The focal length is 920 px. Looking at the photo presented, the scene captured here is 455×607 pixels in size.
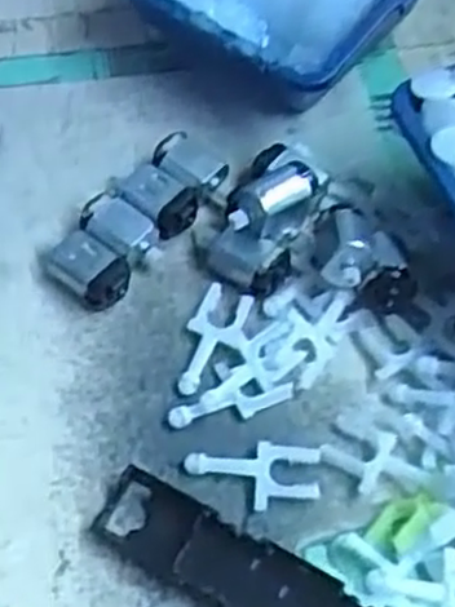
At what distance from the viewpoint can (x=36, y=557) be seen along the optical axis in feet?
0.913

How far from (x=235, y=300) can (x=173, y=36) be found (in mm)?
139

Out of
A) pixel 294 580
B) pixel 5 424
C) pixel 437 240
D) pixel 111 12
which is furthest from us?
pixel 111 12

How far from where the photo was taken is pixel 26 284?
328 mm

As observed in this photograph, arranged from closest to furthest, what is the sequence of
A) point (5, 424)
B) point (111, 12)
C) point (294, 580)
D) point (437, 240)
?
point (294, 580)
point (5, 424)
point (437, 240)
point (111, 12)

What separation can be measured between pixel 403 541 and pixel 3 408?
0.131m

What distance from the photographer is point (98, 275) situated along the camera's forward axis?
0.316 meters

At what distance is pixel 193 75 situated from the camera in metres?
0.389

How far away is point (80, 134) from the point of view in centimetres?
36.4

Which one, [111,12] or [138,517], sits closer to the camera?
[138,517]

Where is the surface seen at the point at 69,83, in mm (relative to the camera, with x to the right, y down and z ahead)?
(-67, -93, 381)

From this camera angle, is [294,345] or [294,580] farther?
[294,345]

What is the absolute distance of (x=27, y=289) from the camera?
1.072ft

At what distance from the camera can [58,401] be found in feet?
0.997

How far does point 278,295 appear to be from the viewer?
32.9 cm

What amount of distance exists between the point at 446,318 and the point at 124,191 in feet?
0.398

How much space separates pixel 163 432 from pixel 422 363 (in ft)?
0.285

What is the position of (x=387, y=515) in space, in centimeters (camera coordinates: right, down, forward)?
(4.7, 6.3, 28.7)

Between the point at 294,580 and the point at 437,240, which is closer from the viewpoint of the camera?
the point at 294,580

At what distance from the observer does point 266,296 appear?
0.327 m

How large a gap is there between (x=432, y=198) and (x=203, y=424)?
0.412 ft

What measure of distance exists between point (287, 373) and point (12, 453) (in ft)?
0.308

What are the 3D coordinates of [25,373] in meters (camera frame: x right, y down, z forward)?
(-0.068, 0.024, 0.308)
